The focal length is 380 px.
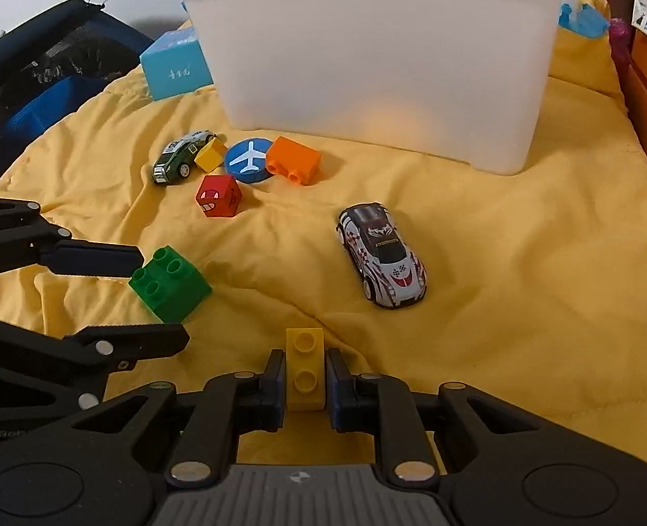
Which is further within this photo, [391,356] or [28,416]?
[391,356]

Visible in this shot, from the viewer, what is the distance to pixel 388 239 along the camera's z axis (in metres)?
0.18

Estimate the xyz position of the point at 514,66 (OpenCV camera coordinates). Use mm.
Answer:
(105, -107, 168)

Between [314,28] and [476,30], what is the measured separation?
0.312ft

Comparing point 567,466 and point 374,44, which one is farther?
point 374,44

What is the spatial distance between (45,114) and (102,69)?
0.42 metres

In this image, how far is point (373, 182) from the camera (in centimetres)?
23.3

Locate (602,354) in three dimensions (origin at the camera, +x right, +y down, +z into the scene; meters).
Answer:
(0.128, 0.041, 0.137)

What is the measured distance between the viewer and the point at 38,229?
0.14 meters

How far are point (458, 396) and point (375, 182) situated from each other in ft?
0.55

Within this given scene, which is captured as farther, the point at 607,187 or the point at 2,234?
the point at 607,187

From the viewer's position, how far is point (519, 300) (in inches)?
6.36

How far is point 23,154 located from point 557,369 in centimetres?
52.5

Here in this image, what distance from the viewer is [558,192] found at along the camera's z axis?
0.655 ft

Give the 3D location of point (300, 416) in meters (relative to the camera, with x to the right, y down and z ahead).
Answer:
(-0.009, 0.061, 0.144)

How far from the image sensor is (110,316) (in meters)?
0.19

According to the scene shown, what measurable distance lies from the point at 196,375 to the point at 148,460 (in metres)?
0.10

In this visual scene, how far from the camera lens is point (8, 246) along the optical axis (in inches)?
5.02

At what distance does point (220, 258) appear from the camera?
0.21 meters

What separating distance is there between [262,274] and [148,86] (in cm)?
33.3

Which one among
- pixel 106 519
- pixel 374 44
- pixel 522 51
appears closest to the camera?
pixel 106 519

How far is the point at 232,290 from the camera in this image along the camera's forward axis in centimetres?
19.2

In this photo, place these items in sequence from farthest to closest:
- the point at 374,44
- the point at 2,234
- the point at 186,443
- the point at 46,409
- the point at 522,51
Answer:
the point at 374,44 → the point at 522,51 → the point at 2,234 → the point at 46,409 → the point at 186,443
